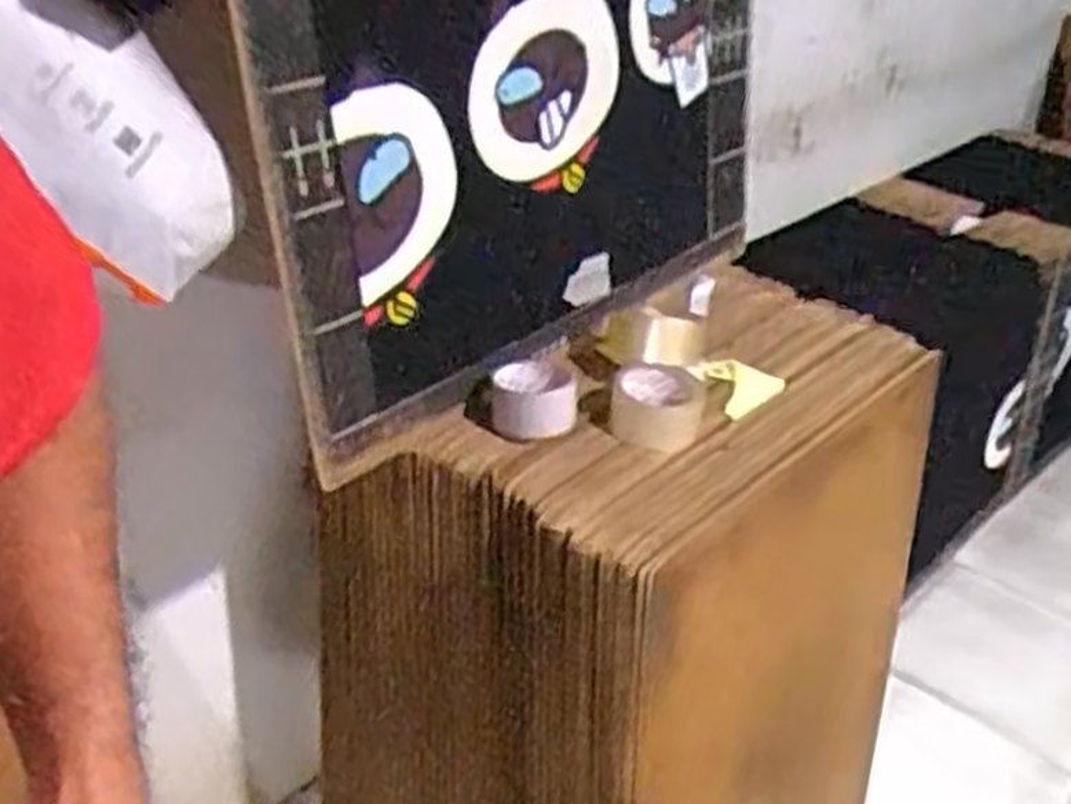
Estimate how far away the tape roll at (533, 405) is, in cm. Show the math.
Opposite edges: (490, 399), (578, 399)
Real size ≈ 8.9 cm
Apparent size = 578 − 490 = 88 px
Focal length ≈ 1100 px
Distance = focal length × real size / apparent size = 1100 × 8.9 / 88 = 111.2 cm
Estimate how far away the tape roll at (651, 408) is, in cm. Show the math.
Opposite edges: (609, 406), (705, 406)
Real size ≈ 9.7 cm
Apparent size = 705 − 609 = 96 px
Distance = focal length × real size / apparent size = 1100 × 9.7 / 96 = 111.1 cm
